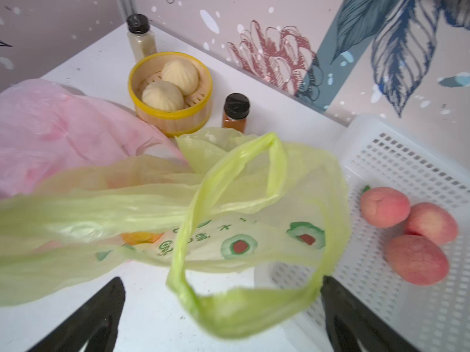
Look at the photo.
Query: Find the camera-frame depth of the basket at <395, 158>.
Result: 35.1 centimeters
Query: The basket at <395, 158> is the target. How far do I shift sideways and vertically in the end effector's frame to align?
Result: Right by 30.6 centimeters; down by 4.5 centimeters
